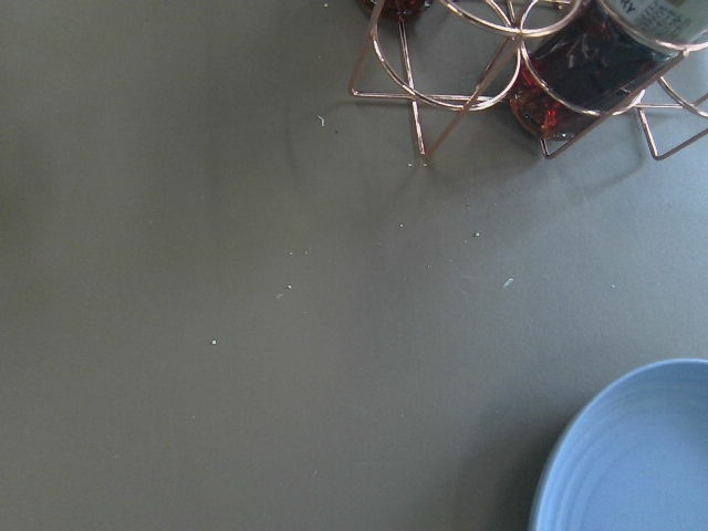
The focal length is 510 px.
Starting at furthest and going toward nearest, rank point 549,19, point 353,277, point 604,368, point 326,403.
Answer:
point 549,19 > point 604,368 > point 353,277 > point 326,403

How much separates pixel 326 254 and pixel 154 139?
0.114 meters

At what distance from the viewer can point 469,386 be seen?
0.287m

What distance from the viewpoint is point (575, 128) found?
0.326m

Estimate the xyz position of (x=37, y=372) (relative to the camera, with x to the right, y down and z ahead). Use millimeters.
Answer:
(-149, 49, 240)

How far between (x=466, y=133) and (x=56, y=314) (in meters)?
0.257

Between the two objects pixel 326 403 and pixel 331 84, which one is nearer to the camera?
pixel 326 403

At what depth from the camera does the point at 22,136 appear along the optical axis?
26.8 centimetres

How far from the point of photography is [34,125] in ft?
0.888

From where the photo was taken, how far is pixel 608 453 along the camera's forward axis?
11.44 inches

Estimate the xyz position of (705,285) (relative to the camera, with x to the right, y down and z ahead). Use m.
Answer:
(0.236, 0.012, 0.343)

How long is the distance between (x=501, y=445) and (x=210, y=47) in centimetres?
28.5

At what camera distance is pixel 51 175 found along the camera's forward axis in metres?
0.266

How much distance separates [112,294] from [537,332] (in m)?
0.236

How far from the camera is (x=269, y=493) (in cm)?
24.9

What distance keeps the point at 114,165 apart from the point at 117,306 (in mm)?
77

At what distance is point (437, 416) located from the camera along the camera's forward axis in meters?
0.278

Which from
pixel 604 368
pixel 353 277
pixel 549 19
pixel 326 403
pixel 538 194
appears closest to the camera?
pixel 326 403

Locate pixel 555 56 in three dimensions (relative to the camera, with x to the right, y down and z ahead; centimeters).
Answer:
(11.5, -12.0, 29.3)

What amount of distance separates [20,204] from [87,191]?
32 mm

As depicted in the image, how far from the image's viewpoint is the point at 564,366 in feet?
0.998

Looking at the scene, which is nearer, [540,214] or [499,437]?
[499,437]

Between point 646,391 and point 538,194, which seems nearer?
point 646,391
